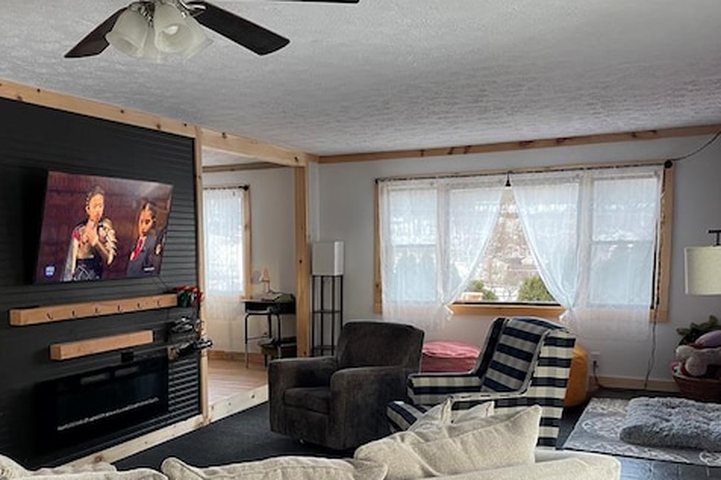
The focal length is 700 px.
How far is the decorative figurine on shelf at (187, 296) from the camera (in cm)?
532.8
